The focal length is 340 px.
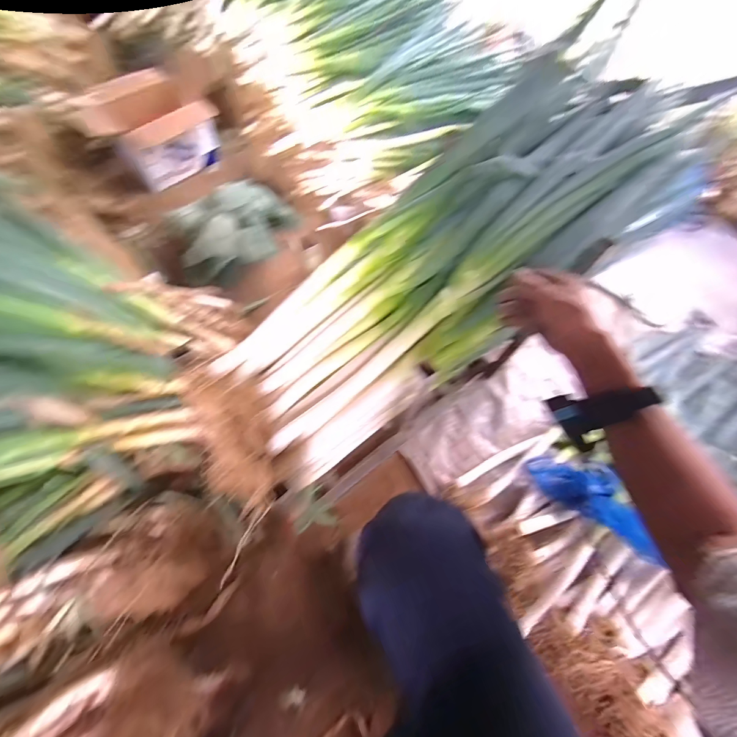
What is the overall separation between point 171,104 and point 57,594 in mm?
1352

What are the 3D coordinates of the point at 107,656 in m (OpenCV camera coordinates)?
(-0.430, 0.473, 0.565)

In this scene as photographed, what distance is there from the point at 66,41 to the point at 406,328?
169.1 cm

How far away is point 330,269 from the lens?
576 mm

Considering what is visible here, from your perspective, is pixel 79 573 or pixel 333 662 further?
pixel 333 662

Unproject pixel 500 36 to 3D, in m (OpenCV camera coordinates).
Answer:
(0.659, -1.655, 1.713)

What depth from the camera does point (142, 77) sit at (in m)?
1.114

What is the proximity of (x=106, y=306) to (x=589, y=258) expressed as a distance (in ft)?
2.862

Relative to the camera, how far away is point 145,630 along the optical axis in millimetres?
595

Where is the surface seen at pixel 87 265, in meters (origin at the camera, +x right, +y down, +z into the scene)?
(-0.561, -0.206, 0.687)

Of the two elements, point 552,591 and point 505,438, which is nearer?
point 552,591

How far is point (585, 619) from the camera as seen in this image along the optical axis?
647 millimetres

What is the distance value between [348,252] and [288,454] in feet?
1.119

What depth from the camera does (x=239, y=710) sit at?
23.67 inches

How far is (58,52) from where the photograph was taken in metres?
1.195

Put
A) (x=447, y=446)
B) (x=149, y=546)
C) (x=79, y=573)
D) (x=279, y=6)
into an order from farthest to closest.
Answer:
(x=279, y=6), (x=447, y=446), (x=149, y=546), (x=79, y=573)

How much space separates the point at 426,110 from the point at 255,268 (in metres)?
0.794

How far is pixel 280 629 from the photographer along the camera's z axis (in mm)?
661

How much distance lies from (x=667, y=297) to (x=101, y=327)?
1.754m

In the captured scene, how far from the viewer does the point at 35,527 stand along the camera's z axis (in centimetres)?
57.2

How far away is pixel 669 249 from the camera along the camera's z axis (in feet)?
3.913

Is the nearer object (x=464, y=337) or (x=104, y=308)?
(x=464, y=337)

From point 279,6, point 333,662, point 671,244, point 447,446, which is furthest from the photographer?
point 279,6
